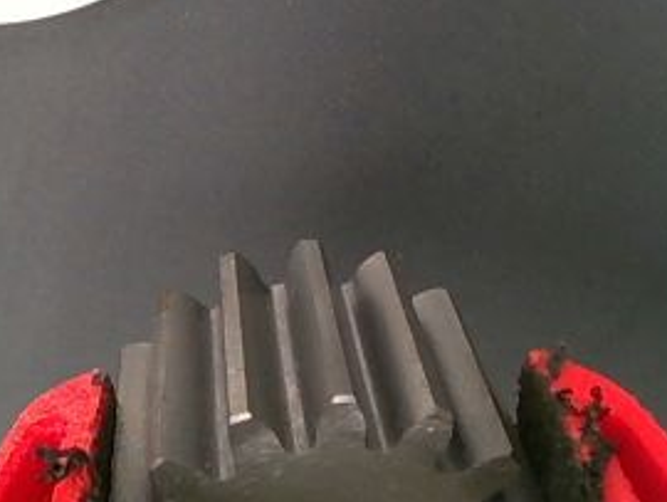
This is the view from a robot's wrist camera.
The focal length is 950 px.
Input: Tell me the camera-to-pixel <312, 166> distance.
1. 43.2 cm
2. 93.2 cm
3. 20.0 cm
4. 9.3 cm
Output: 3.
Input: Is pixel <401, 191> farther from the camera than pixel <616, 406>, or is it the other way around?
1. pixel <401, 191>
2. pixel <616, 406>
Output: 1.
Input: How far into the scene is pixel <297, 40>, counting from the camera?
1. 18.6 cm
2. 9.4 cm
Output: 1.
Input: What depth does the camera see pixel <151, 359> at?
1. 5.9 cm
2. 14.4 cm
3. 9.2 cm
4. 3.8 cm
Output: 3.
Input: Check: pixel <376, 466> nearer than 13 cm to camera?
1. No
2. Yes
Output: 2.
